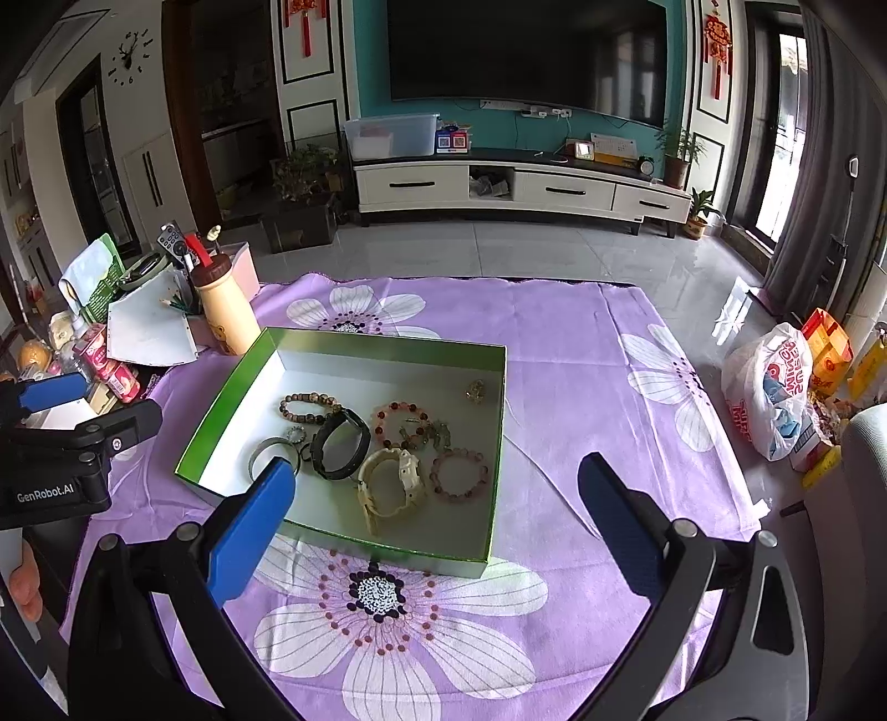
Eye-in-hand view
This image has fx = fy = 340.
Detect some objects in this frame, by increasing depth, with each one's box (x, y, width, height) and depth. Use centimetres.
- beaded bracelet: [374, 402, 58, 48], 33.0 cm
- black wristband: [310, 408, 61, 72], 33.9 cm
- beaded bracelet: [279, 393, 64, 32], 36.8 cm
- green box: [176, 328, 330, 250], 37.2 cm
- beige bottle: [191, 253, 70, 103], 40.5 cm
- clear plastic bin: [344, 114, 95, 46], 146.6 cm
- potted plant: [658, 126, 47, 63], 148.5 cm
- white tv cabinet: [353, 148, 338, 89], 159.4 cm
- potted plant: [262, 144, 79, 109], 166.2 cm
- potted plant: [684, 188, 31, 52], 174.2 cm

